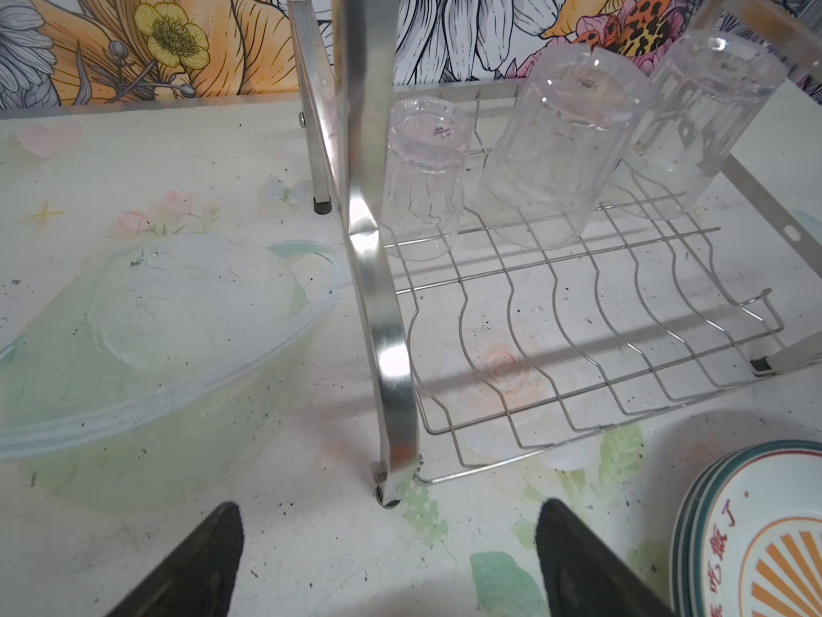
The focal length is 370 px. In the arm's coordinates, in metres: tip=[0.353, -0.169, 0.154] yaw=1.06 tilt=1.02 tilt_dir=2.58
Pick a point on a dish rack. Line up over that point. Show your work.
Dish rack: at (519, 344)
Going straight down, the gripper lands at: (368, 544)
Gap right in the picture ≈ 0.113 m
Gap up in the picture ≈ 0.123 m
Picture right, in the arm's axes = (cos(yaw), sin(yaw)) = (cos(1.06), sin(1.06)) = (0.489, 0.872)
Picture up, in the arm's axes = (-sin(yaw), cos(yaw)) = (-0.872, 0.489)
Move = gap right * picture right + gap up * picture up = 0.113 * (0.489, 0.872) + 0.123 * (-0.872, 0.489) = (-0.052, 0.159) m
Goal = tip + move = (0.353, -0.169) + (-0.052, 0.159) = (0.301, -0.010) m
Length of the move = sqrt((-0.052)^2 + 0.159^2) = 0.167 m
Already lined up (within 0.02 m)? 0.167 >= 0.02, so no
